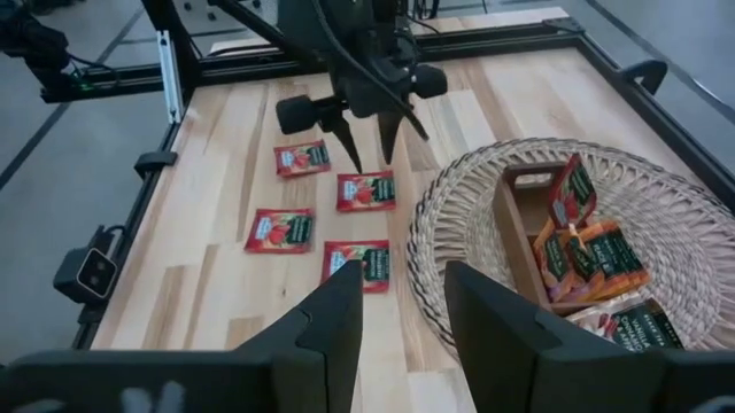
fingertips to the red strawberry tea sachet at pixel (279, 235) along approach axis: 31 cm
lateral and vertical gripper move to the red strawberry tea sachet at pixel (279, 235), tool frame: left by 12 cm; down by 13 cm
